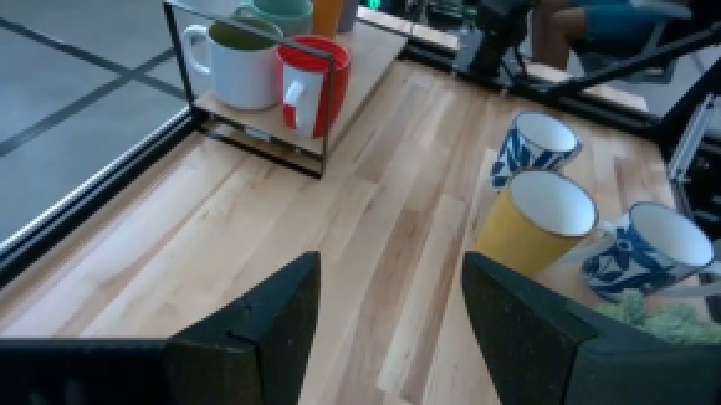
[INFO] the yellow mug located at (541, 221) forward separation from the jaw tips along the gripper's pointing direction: 258mm.
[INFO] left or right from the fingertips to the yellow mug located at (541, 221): Right.
